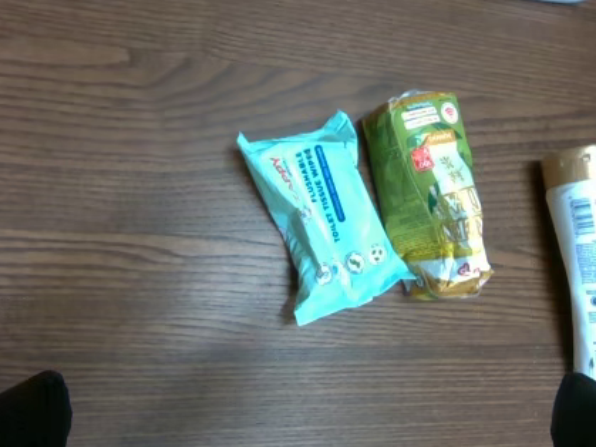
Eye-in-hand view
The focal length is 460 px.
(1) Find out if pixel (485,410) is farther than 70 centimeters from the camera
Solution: nope
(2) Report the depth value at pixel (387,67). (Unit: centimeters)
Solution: 34.9 centimeters
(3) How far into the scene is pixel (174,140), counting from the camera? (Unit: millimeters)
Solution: 304 millimeters
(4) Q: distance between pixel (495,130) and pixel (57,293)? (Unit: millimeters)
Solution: 332 millimeters
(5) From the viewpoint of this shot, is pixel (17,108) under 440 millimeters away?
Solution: yep
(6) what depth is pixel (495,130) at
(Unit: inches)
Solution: 14.3 inches
